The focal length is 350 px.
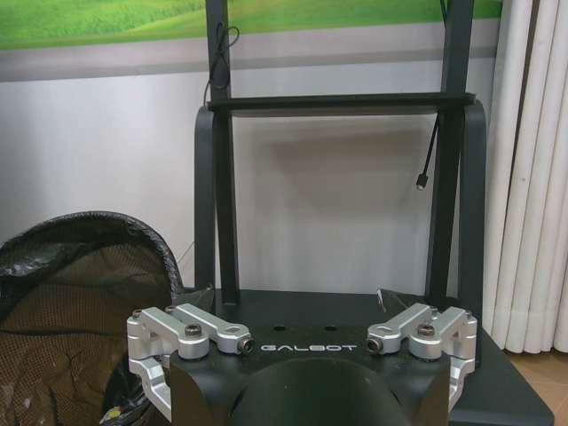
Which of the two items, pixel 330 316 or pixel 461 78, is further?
pixel 330 316

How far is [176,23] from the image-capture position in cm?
90.1

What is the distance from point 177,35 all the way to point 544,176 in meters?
0.93

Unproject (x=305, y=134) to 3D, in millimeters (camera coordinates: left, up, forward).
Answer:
(-69, 214, 911)

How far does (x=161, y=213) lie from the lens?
1032 millimetres

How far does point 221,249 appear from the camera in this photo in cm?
87.3

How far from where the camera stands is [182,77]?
931 mm

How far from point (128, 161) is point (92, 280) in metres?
0.73

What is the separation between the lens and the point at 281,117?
841 mm

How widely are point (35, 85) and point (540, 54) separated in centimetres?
126.0

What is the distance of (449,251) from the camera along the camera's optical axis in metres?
0.81

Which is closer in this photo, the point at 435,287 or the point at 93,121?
the point at 435,287

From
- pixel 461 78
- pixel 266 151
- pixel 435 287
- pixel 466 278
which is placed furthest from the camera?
pixel 266 151

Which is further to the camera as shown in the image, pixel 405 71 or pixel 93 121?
pixel 93 121

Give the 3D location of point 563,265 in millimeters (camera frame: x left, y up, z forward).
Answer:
(-614, -108, 746)

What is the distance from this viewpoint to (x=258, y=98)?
2.029ft

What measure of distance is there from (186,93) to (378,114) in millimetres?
511

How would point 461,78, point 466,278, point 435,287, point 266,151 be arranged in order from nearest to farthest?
point 466,278 → point 461,78 → point 435,287 → point 266,151

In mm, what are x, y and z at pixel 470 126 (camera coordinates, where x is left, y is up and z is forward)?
(-350, 164, 630)

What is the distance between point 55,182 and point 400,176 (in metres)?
1.02

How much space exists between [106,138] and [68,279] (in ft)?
2.52

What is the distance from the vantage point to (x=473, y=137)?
0.63 meters

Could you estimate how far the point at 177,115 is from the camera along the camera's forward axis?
0.96 meters
